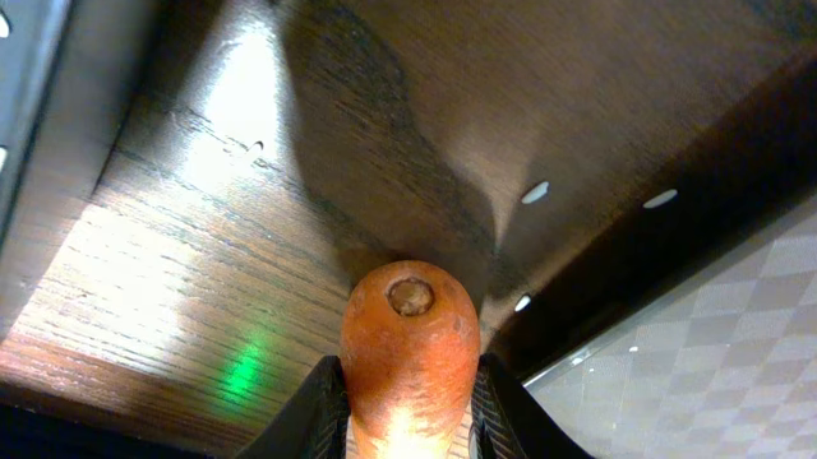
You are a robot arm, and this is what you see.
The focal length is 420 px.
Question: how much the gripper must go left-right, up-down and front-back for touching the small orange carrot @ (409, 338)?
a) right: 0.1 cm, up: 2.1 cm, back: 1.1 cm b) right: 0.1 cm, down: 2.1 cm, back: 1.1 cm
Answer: a

